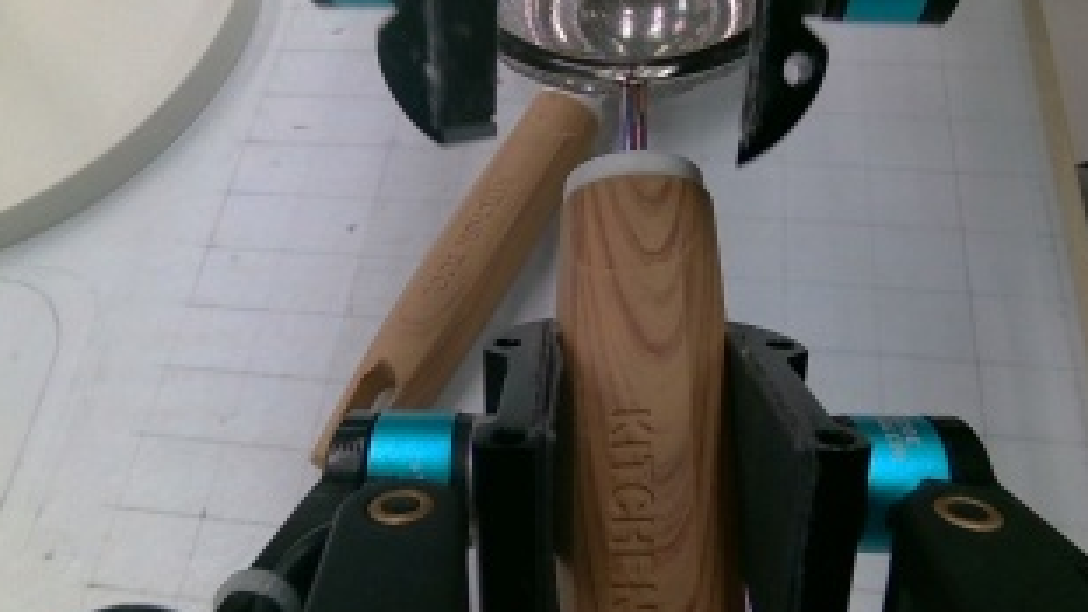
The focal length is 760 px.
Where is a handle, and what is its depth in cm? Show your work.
Location: (463, 278)
Edges: (420, 263), (491, 307)
Size in the image = √((491 − 420)² + (307 − 263)²) = 84 px
Physical size ≈ 2.2 cm
Depth = focal length × physical size ÷ size in the image = 760 × 2.2 ÷ 84 = 19.9 cm
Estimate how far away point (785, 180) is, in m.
0.22
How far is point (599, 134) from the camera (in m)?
0.22
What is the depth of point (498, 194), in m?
0.20
